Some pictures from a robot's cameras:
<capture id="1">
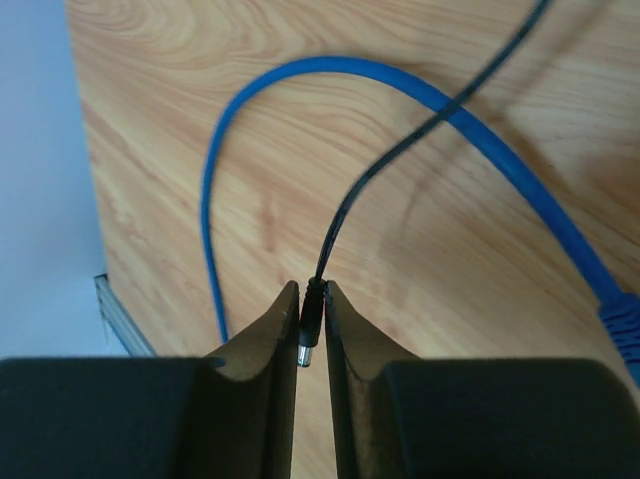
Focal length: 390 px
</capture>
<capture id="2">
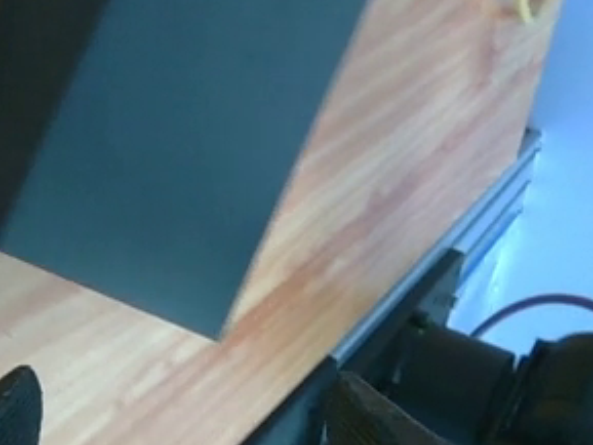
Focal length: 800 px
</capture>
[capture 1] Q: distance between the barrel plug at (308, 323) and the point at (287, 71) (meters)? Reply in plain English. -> The segment joining the barrel plug at (308, 323) and the point at (287, 71) has a length of 0.105 meters.
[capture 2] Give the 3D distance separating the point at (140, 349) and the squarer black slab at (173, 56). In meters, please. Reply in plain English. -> The direct distance between the point at (140, 349) and the squarer black slab at (173, 56) works out to 0.102 meters.
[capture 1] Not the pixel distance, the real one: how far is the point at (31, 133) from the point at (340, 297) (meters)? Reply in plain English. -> distance from the point at (31, 133) to the point at (340, 297) is roughly 0.472 meters
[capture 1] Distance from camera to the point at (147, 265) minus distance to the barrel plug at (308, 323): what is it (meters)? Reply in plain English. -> The distance from the camera to the point at (147, 265) exceeds that to the barrel plug at (308, 323) by 0.267 meters.
